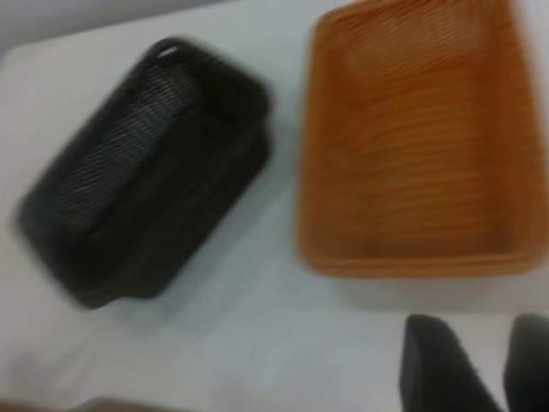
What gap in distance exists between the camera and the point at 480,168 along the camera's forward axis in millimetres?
524

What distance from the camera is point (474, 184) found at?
0.519 meters

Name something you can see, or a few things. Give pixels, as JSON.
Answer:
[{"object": "black basket", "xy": [147, 172]}]

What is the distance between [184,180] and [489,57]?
37.7cm

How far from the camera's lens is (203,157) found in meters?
0.666

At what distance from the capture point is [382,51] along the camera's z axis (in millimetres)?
591

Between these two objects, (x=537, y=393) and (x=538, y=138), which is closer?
(x=537, y=393)

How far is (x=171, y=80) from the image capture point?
25.91 inches

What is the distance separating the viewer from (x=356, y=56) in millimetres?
596

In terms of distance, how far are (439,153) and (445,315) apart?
0.171 metres

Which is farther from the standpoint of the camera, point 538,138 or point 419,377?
point 538,138

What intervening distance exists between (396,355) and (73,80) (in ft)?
2.154

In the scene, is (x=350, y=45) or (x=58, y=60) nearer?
(x=350, y=45)

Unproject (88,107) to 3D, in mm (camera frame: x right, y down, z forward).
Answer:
(-275, -156, 799)

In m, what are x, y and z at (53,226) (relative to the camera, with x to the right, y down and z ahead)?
(-0.255, 0.019, 0.621)

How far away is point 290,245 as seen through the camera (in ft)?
1.880

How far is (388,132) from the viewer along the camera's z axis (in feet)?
1.904

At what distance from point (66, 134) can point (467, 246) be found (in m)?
0.593
